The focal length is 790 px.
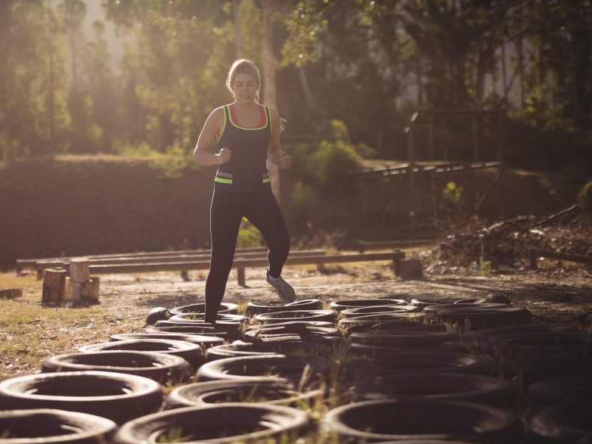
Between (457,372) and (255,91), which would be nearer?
(457,372)

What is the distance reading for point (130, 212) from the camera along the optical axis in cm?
2593

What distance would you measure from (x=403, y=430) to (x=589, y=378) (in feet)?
3.69

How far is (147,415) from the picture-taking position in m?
3.88

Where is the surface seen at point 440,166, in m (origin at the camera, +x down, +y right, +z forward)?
(-1.69, 4.43, 24.51)

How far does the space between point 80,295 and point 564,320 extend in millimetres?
6486

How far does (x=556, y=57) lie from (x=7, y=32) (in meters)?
31.8

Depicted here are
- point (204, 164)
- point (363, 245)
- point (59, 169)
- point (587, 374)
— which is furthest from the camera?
point (59, 169)

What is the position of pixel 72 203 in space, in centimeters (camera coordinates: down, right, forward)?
(-63, -743, 2598)

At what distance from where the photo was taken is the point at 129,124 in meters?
66.3

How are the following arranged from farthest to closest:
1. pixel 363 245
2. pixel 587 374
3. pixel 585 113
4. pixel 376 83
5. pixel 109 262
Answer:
pixel 376 83
pixel 585 113
pixel 363 245
pixel 109 262
pixel 587 374

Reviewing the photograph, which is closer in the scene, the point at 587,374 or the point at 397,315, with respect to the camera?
the point at 587,374

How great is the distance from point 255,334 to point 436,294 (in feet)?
15.1

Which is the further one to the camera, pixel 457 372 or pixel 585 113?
pixel 585 113

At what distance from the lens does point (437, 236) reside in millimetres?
21246

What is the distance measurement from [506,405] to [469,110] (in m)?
18.5

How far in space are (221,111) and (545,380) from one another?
3.48 meters

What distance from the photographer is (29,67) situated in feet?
156

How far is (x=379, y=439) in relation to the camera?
336 centimetres

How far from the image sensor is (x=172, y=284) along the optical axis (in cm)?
1410

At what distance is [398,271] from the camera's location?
14.5 metres

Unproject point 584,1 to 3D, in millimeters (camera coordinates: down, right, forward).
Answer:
(-9792, 12767, 35778)

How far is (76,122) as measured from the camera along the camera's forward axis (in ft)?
175
